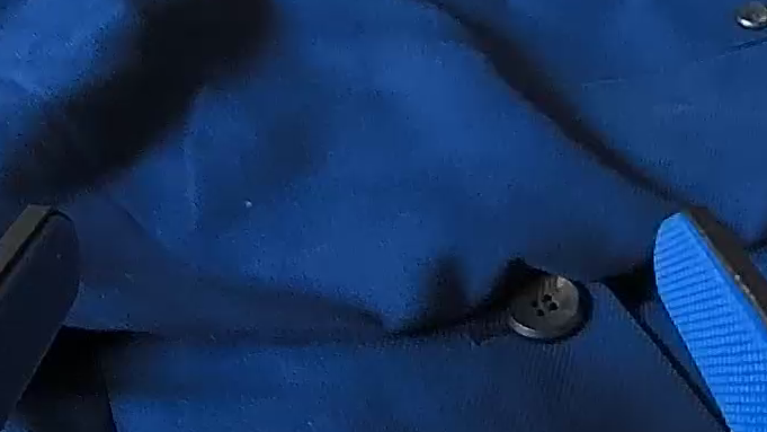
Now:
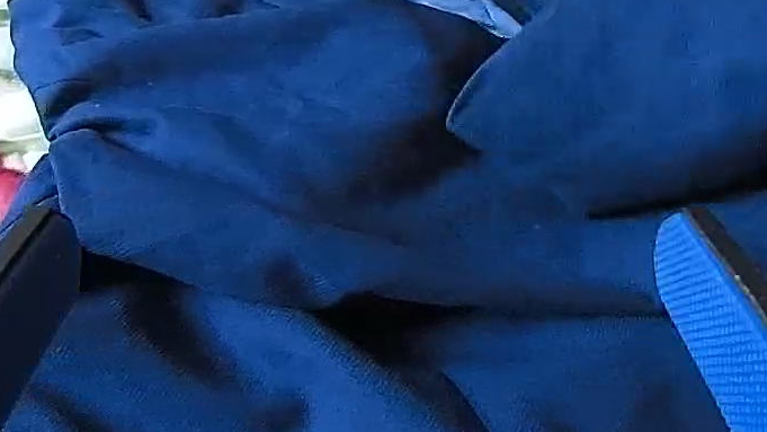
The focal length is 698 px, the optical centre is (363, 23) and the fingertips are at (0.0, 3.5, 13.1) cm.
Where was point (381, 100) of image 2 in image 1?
[70, 67]
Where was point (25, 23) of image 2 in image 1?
out of view
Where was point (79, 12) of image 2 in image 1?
out of view
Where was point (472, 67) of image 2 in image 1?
[186, 13]
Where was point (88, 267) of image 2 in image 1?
out of view
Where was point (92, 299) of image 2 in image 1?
out of view
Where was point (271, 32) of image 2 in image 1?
out of view
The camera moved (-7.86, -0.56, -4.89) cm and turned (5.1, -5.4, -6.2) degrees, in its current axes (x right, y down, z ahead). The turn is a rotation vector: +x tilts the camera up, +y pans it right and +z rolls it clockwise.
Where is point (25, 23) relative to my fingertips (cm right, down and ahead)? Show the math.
Match in image 1: out of view, so can't triangulate
Depth by eye ≈ 31.8 cm
Right of the camera ≈ -16.8 cm
Down from the camera ≈ 0.0 cm
Offset = (right, down, depth) − fingertips = (-16.8, 0.0, 31.8) − (0.0, 3.5, 13.1) = (-16.8, -3.5, 18.7) cm
Would closing now pinch that exact spot? no
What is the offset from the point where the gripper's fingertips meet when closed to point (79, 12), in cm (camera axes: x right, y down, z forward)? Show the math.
Match in image 1: out of view, so can't triangulate
Depth by eye ≈ 31.8 cm
Right of the camera ≈ -13.7 cm
Down from the camera ≈ -0.5 cm
Offset = (right, down, depth) − fingertips = (-13.7, -0.5, 31.8) − (0.0, 3.5, 13.1) = (-13.7, -4.0, 18.7) cm
Would closing now pinch that exact spot? no
